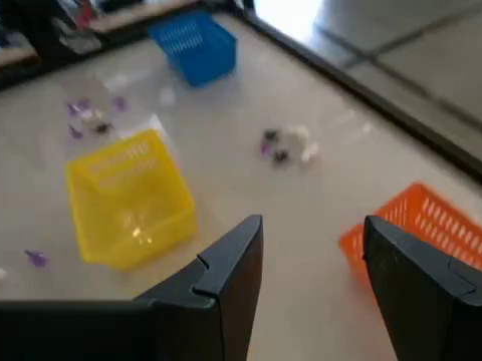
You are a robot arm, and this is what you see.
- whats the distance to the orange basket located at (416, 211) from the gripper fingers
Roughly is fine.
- 10 inches
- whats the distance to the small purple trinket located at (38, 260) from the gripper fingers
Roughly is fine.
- 15 inches
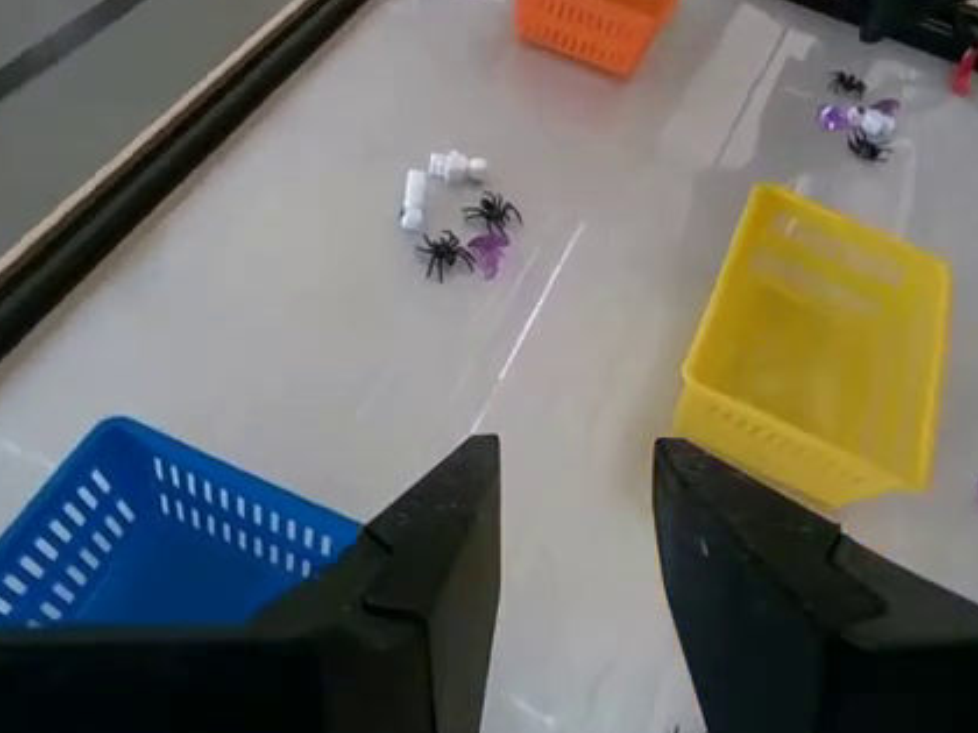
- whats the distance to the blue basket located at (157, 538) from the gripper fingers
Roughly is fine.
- 10 inches
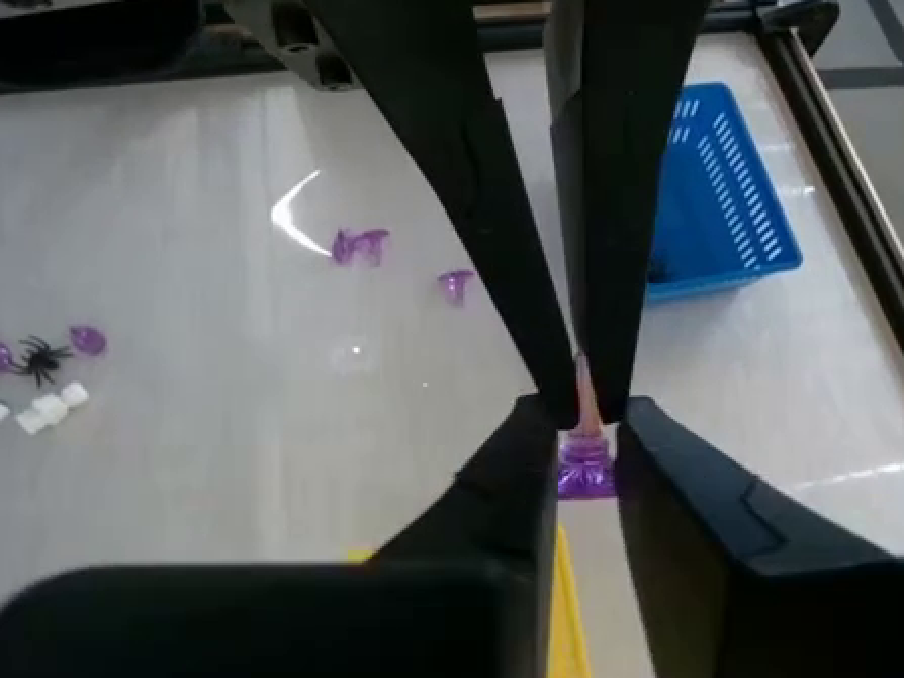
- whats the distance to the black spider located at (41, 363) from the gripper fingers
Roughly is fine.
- 16 inches
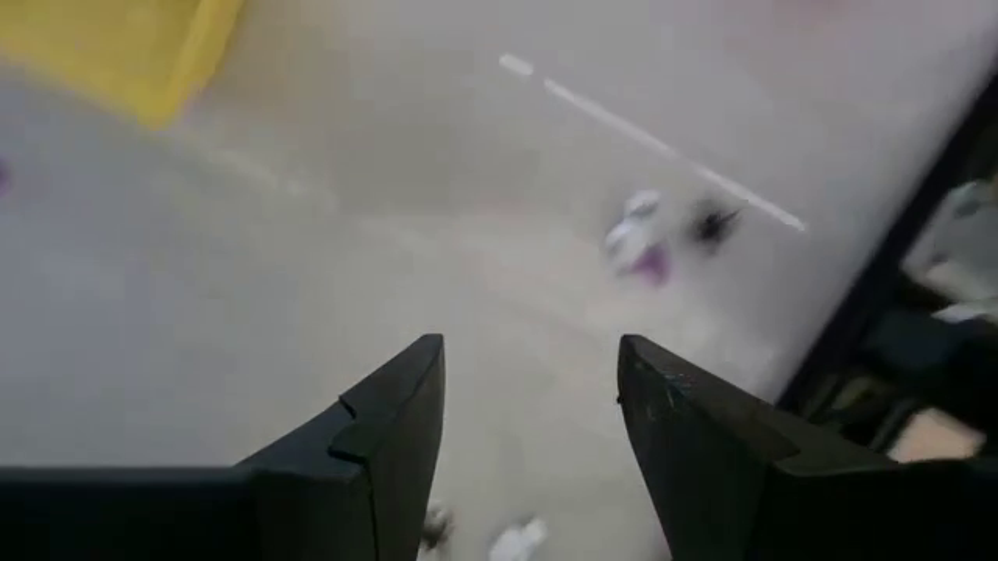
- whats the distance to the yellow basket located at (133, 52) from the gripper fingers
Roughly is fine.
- 8 inches
